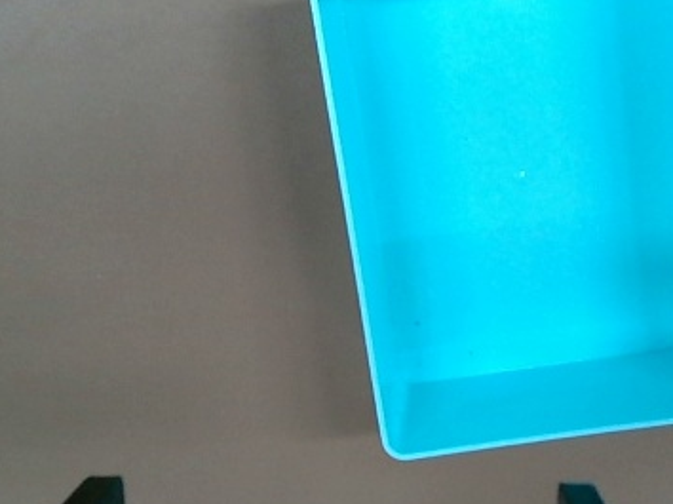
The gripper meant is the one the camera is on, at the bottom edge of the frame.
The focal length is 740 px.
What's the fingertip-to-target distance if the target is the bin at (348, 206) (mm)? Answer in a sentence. The distance from the fingertips to the bin at (348, 206) is 286 millimeters.
